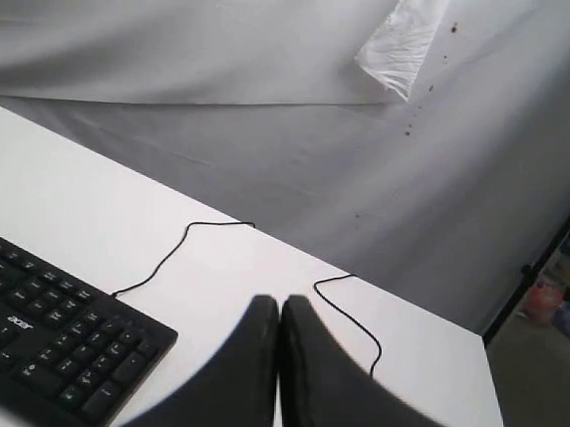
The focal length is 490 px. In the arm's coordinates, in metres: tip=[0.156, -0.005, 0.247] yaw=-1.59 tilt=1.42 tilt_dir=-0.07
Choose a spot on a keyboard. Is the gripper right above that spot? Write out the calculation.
Keyboard: at (53, 348)
Where the gripper would land: below the image
Error right in the image ≈ -0.094 m
Error up in the image ≈ 0.211 m
Image right, in the arm's axes = (cos(yaw), sin(yaw)) = (cos(-1.59), sin(-1.59)) = (-0.019, -1.000)
Image up, in the arm's axes = (-sin(yaw), cos(yaw)) = (1.000, -0.019)
Move = error right × image right + error up × image up = -0.094 × (-0.019, -1.000) + 0.211 × (1.000, -0.019) = (0.213, 0.090) m
New position = tip + move = (0.156, -0.005) + (0.213, 0.090) = (0.369, 0.085) m
Distance to move = √(0.213² + 0.090²) = 0.231 m
Lined up (within 0.02 m)? 0.231 ≥ 0.02, so no
